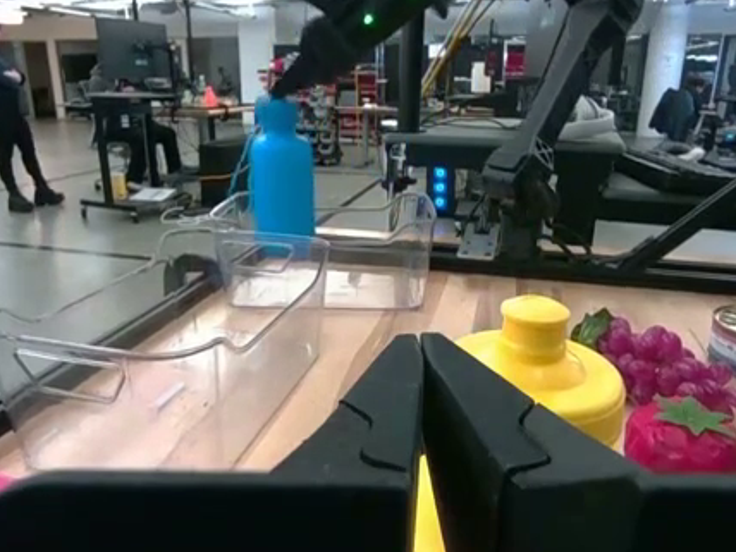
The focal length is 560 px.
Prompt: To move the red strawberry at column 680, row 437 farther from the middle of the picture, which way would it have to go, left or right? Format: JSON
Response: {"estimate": "right"}

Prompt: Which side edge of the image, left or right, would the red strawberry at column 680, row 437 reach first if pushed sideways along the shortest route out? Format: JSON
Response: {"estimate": "right"}

